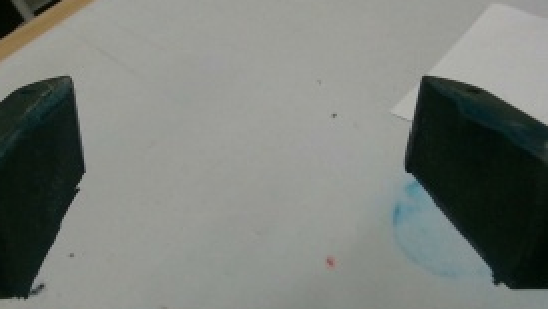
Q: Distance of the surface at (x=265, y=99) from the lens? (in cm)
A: 26.4
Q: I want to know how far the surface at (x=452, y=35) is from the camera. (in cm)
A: 26.6
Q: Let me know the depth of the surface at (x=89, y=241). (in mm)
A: 222
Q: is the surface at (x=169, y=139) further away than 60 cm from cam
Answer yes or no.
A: no
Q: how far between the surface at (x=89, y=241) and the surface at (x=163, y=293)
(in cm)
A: 5.6
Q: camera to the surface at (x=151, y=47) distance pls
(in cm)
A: 33.1
